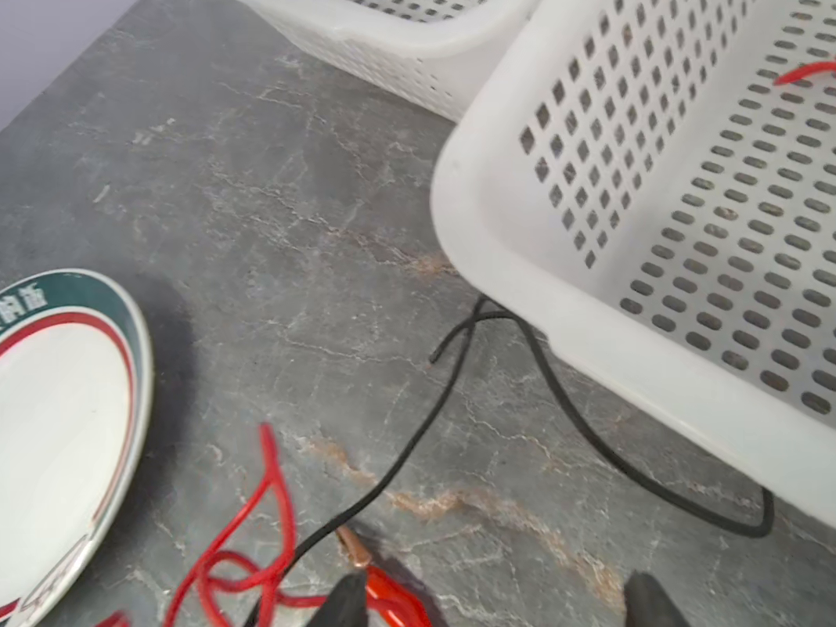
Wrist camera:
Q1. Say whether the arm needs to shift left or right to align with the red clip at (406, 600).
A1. left

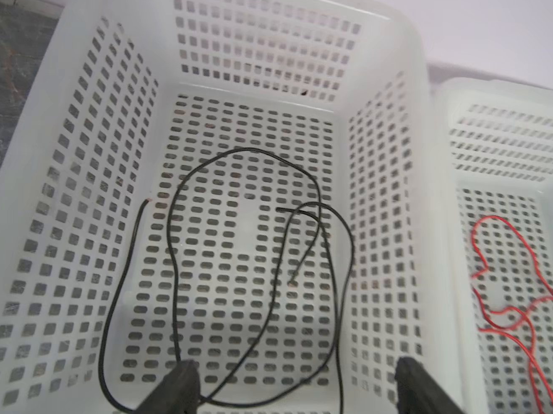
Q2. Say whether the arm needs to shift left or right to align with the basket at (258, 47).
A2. left

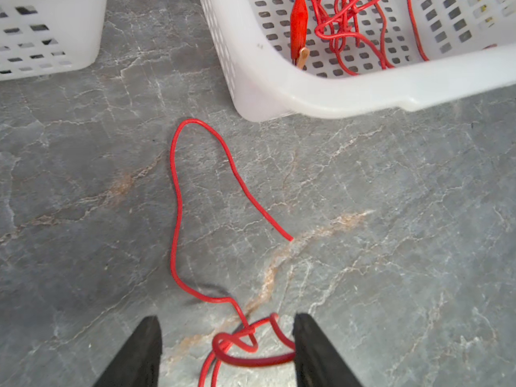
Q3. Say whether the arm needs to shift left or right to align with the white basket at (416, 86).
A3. right

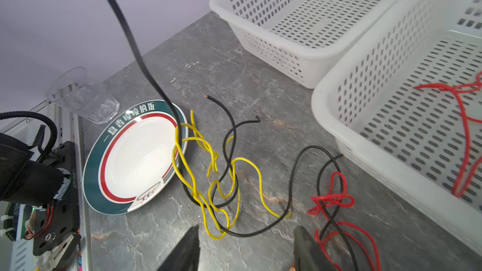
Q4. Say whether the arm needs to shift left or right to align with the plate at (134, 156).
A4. left

